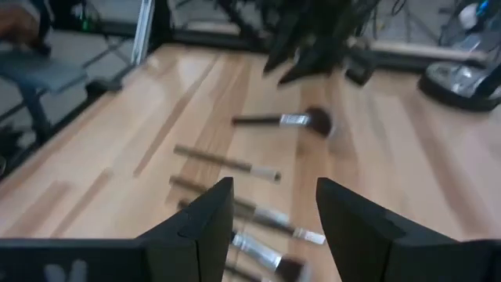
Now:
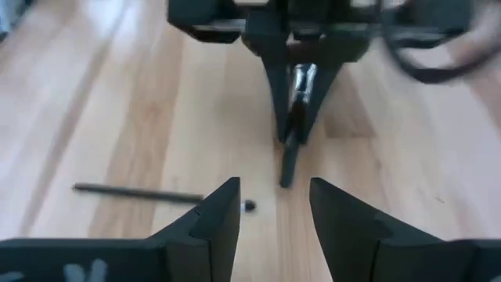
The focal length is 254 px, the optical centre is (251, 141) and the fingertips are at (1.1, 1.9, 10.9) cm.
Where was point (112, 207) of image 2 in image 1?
[195, 162]
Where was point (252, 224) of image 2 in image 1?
[278, 190]
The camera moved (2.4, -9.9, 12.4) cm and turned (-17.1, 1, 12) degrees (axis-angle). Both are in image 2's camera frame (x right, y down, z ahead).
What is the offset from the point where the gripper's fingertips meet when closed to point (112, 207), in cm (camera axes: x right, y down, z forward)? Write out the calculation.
Same point in image 1: (195, 162)
Lens distortion: small
With the camera's turn undone = (195, 162) rotated by (17.1, -1, -12) degrees = (187, 98)
Parallax in y = 98 - 207 = -109 px
Pixels from centre = 98 - 141 = -43 px
Depth = (focal length · move down - pixels from centre · move ahead) / parallax = (254 · (-9.9) - (-43) · 12.4) / (-109) = (-2514.6 - (-533.2)) / (-109) = -1981.4 / (-109) = 18.2 cm
Right of the camera = (x - centre x) · depth / focal length = (112 - 251) · 18.2 / 254 = -10.0 cm
Down from the camera = (y - centre y) · depth / focal length = (207 - 141) · 18.2 / 254 = 4.7 cm
Offset = (right, down, depth) - fingertips = (-10.0, 4.7, 18.2) - (1.1, 1.9, 10.9) = (-11.1, 2.8, 7.3) cm
Is that point where the fingertips would close? no
